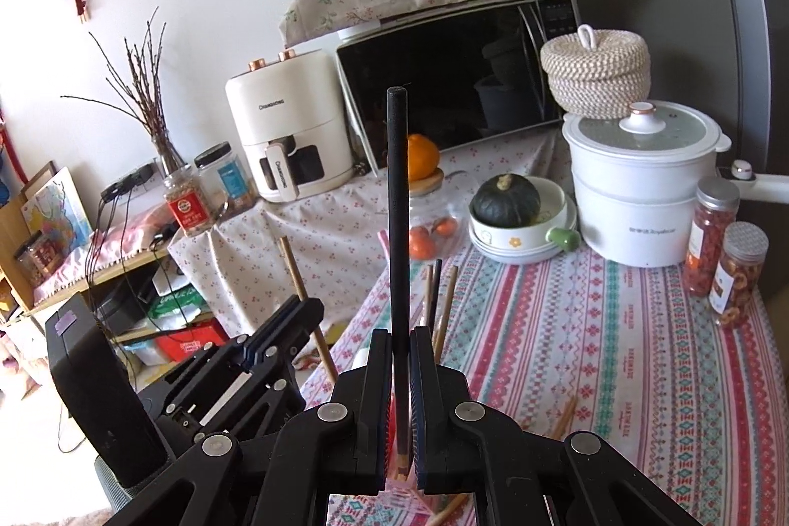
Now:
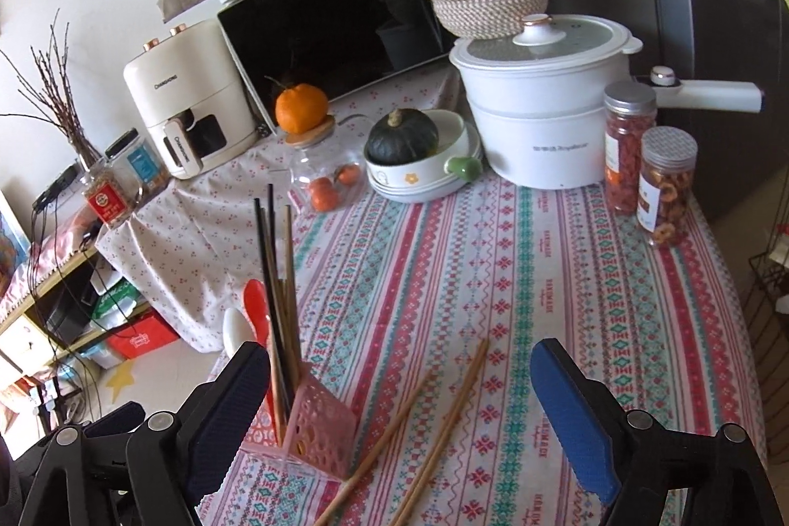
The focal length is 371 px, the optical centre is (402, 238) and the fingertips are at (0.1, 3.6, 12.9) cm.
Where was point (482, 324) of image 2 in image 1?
[572, 384]
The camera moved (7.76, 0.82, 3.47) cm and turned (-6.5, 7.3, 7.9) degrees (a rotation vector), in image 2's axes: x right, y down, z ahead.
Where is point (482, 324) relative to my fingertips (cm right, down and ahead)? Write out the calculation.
Match in image 1: (572, 384)
Lens distortion: too large to triangulate
Depth ≈ 36.0 cm
Right of the camera ≈ 8.1 cm
Down from the camera ≈ 8.7 cm
Offset = (right, down, depth) − fingertips = (8.1, 8.7, 36.0) − (0.1, 3.6, 12.9) = (8.0, 5.1, 23.1) cm
Would the fingertips close on that exact spot? no
